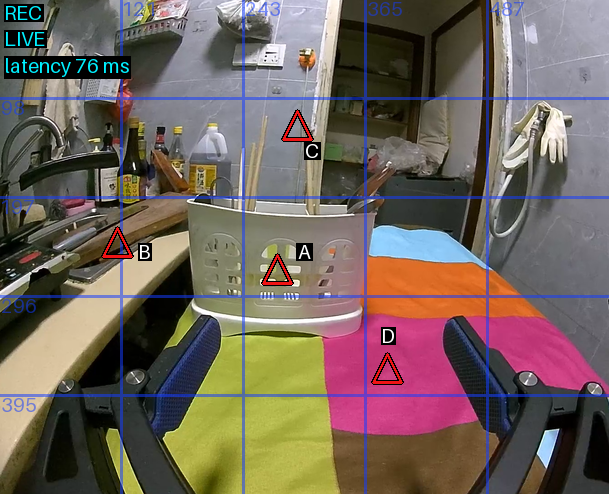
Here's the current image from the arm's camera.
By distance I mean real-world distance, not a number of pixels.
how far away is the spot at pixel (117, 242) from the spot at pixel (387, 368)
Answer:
Estimated: 47.7 cm.
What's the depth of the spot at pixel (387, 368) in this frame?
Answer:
23.3 cm, roughly.
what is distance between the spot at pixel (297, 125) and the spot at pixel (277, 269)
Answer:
They're about 72.3 cm apart.
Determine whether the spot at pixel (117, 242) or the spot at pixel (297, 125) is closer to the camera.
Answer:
The spot at pixel (117, 242), it seems.
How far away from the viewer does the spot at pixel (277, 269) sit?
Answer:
The depth is 25.0 cm.
